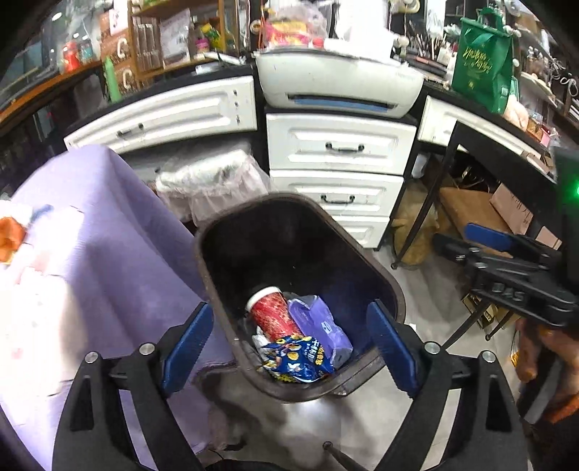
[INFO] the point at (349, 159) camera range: 603 millimetres
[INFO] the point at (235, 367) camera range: 253 millimetres
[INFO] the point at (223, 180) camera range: 607 millimetres
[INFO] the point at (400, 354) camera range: 71 millimetres
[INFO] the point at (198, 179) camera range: 599 millimetres
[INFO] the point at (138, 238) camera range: 159 millimetres
